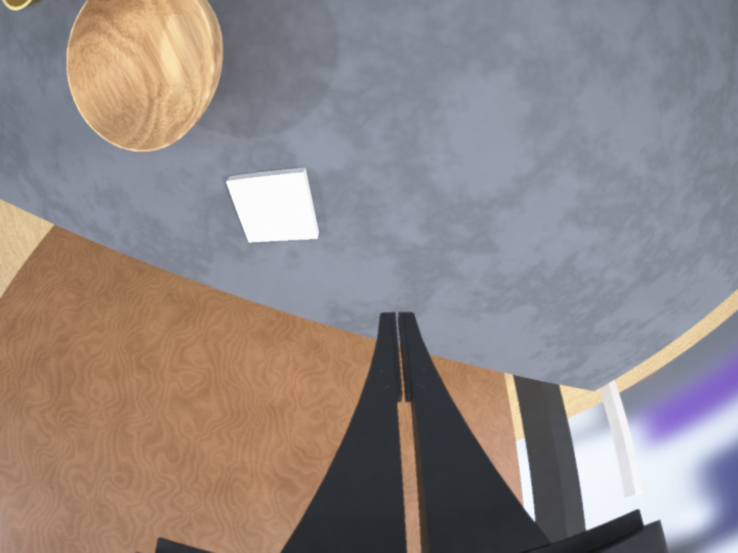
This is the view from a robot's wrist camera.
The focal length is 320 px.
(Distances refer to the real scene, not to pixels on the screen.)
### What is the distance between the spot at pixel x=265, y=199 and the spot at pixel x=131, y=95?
12 centimeters.

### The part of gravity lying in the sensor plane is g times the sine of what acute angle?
47°.

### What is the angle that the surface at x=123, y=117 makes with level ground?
62°.

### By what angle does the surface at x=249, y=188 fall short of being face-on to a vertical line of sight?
0°.

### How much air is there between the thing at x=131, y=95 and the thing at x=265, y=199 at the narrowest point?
6 centimeters.

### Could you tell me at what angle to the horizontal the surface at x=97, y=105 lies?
74°.

